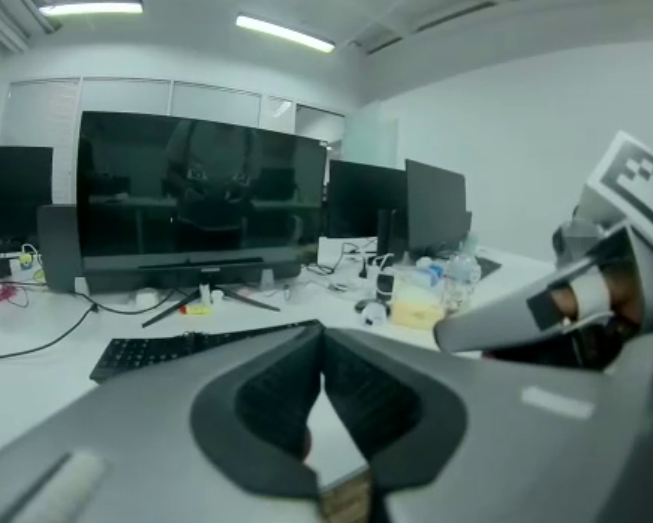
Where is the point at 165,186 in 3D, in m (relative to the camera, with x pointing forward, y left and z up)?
(0.408, 0.356, 0.153)

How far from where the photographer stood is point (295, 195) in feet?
1.92

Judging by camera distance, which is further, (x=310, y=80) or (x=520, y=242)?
(x=310, y=80)

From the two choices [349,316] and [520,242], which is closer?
[349,316]

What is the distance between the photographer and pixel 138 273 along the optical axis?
44.2cm

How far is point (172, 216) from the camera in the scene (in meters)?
0.44

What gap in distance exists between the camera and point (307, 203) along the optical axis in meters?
0.61

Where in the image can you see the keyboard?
(183, 351)

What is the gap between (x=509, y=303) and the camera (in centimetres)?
10.9

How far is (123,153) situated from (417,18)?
12.737ft

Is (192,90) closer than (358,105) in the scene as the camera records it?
Yes

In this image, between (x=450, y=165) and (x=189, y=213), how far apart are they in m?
2.65

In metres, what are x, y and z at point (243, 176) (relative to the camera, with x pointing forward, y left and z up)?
(0.493, 0.201, 0.202)

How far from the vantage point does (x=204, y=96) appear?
212.7 centimetres

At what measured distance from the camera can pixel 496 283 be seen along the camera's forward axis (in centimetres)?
82.3

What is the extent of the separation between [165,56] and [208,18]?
0.82 metres

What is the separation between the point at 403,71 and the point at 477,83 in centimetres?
122.7

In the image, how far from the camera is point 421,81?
2276 mm
